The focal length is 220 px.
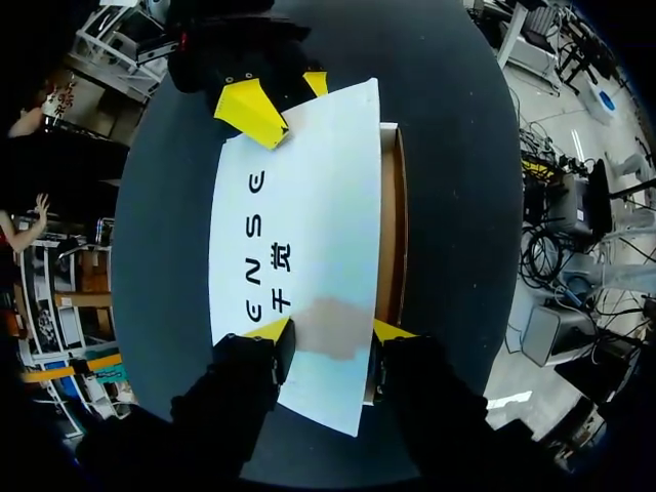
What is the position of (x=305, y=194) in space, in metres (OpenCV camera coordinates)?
(-0.011, -0.022, 0.099)

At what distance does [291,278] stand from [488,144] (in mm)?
195

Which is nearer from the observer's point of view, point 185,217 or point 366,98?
point 366,98

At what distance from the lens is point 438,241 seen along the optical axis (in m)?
0.151

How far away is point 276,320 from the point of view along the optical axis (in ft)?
0.364

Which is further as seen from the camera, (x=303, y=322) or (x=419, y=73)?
(x=419, y=73)

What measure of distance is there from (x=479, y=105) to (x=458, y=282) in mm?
171

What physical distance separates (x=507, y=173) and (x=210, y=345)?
352 mm

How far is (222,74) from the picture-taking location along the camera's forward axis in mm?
70

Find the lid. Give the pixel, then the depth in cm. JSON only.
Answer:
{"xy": [297, 206], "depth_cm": 10.2}

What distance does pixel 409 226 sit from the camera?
157 millimetres

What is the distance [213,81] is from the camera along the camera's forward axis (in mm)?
73

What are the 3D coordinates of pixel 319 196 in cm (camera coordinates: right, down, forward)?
(-0.5, -2.0, 9.5)

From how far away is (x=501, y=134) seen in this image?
0.137m

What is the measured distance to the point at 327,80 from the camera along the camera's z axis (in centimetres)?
18.1

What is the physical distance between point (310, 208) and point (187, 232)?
200mm

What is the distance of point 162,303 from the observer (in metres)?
0.230

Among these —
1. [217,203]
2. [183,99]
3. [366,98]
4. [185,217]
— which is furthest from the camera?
[183,99]
